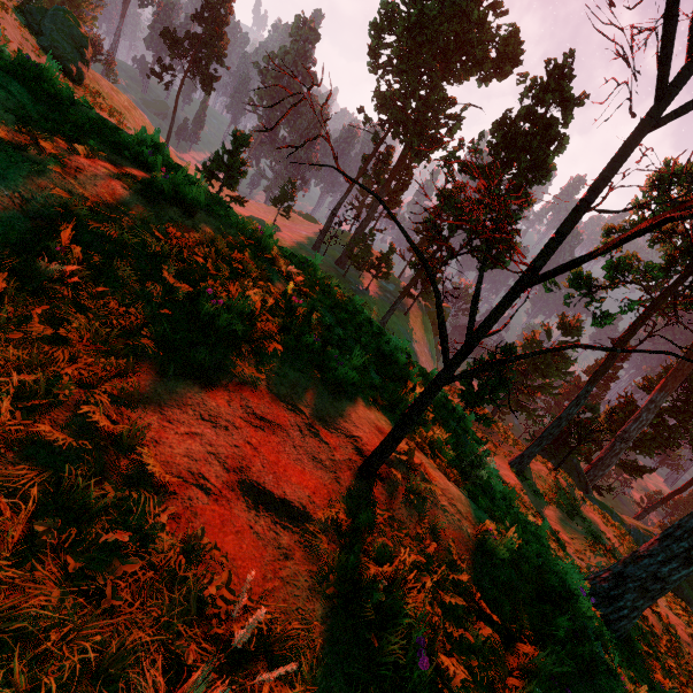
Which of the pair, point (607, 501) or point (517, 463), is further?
point (607, 501)

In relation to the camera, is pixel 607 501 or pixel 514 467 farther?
pixel 607 501

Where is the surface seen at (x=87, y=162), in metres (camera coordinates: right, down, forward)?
(-3.08, -2.20, 4.41)

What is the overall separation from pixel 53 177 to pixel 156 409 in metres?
2.80

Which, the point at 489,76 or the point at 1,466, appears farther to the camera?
the point at 489,76

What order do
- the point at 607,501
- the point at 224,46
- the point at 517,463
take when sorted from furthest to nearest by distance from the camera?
the point at 607,501
the point at 224,46
the point at 517,463

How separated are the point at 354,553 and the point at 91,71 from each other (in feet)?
134

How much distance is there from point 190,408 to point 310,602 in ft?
5.64

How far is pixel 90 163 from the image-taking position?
4.42 meters

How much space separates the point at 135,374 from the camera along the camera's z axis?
302cm

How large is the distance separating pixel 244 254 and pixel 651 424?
1895 inches

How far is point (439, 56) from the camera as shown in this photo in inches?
1445

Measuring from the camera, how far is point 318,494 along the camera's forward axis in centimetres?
325

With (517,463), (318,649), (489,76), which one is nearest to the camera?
(318,649)

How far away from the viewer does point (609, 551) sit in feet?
54.9

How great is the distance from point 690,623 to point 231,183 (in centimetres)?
4013

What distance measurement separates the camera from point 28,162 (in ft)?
12.0

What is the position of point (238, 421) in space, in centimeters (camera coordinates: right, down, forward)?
(-96, 67, 332)

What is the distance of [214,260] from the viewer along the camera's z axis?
4.50 metres

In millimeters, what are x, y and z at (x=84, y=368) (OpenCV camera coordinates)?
(-1919, 159, 2738)

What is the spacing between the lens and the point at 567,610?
14.4 feet

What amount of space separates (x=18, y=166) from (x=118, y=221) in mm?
919

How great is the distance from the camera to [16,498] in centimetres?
188
